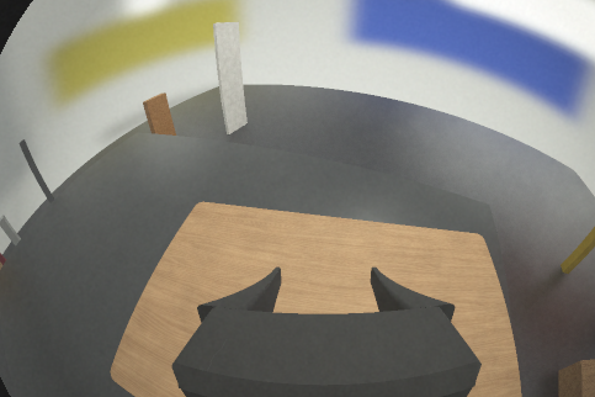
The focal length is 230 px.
1. Where's the spot at (243, 265) relative to the claw, left or right?
left
2. What would it take, sideways and vertically, for the arm to point at the spot at (490, 343)?
Go 27 cm to the right and 19 cm down.
3. How far away along the pointing direction is the spot at (490, 343) from the gripper fingertips?
Still 7 cm.
4. What lateral correction lines the TCP up with the spot at (158, 273)?
Close to 32 cm to the left.
5. What forward advance puts the fingertips level with the spot at (158, 273)?
I'd say 17 cm.
